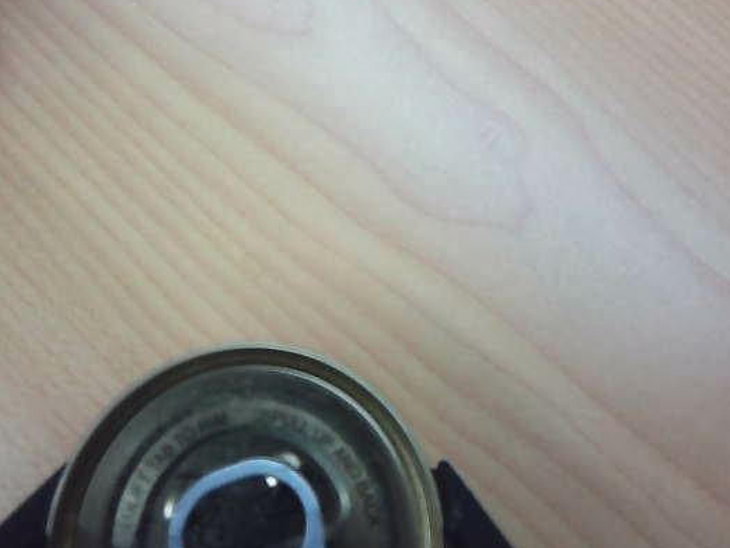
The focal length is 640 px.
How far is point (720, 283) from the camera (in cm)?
14.0
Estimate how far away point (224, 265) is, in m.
0.14
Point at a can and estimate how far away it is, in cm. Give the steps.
Pixel: (251, 459)
Opposite edges: (70, 461), (422, 461)
Size in pixels = 422 - 70 = 352 px
Physical size ≈ 5.0 cm
Depth = focal length * physical size / size in pixels = 640 * 5.0 / 352 = 9.1 cm
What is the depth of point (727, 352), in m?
0.14
